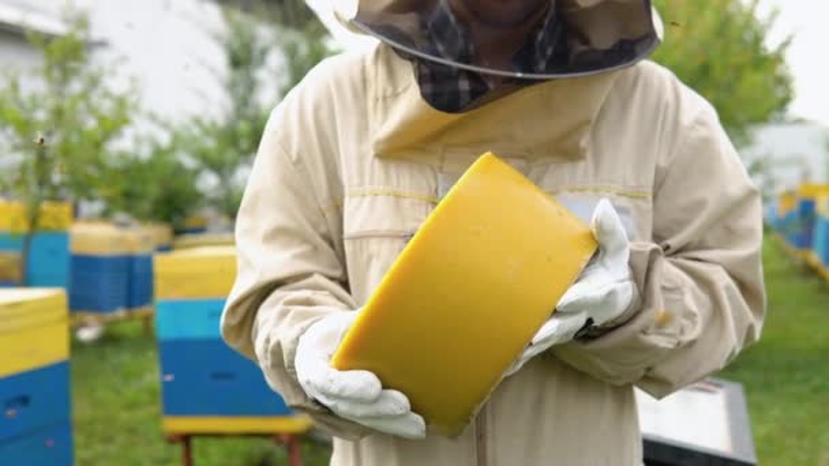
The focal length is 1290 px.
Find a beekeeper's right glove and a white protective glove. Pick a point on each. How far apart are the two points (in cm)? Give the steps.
Beekeeper's right glove: at (351, 383), depth ≈ 127.3 cm
White protective glove: at (591, 289), depth ≈ 130.6 cm
Offset across the image ≈ 25.9 cm
Depth offset = 130.6 - 127.3 = 3.3 cm
Straight-line distance = √(offset across the image² + depth offset²) = √(25.9² + 3.3²) = 26.1 cm
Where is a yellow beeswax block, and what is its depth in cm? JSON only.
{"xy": [468, 293], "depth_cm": 128.5}
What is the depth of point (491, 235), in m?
1.290
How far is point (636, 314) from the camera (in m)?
1.386
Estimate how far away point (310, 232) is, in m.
1.483
